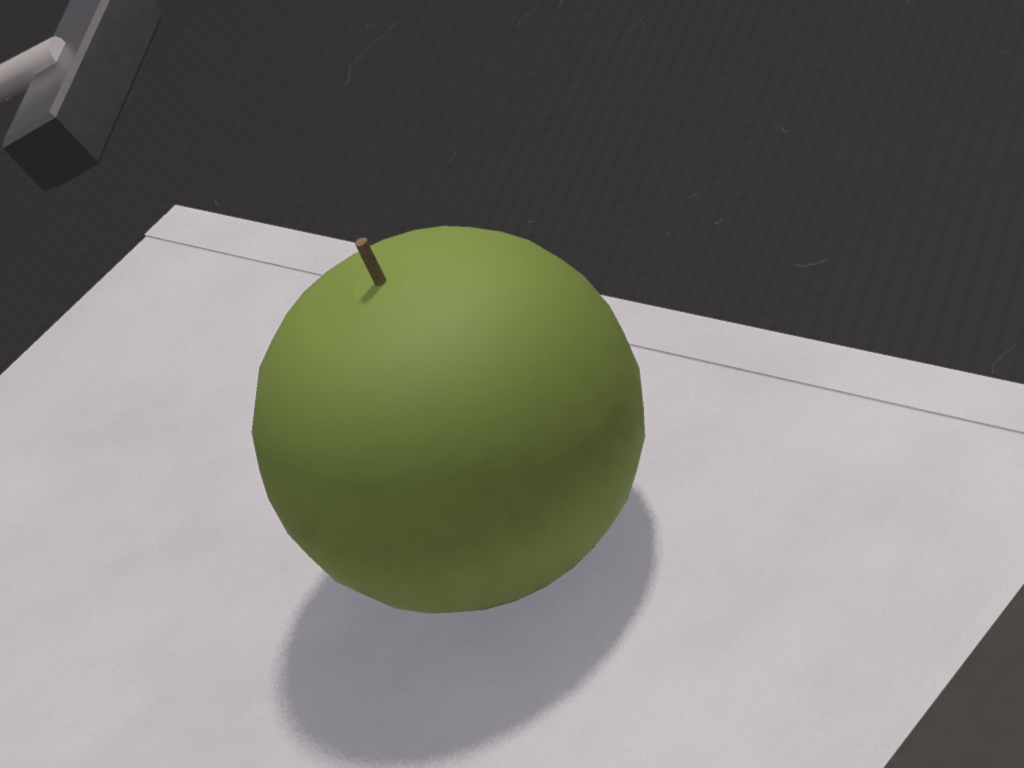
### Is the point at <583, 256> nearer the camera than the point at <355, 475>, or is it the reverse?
the point at <355, 475>

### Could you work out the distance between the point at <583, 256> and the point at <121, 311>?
approx. 2.0 feet

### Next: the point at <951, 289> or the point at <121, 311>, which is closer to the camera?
the point at <121, 311>

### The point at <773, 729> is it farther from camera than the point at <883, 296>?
nope

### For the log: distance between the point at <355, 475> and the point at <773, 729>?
approx. 0.3 feet

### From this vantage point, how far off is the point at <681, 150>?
approx. 4.5 feet

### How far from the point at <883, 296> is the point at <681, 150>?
approx. 0.6 feet

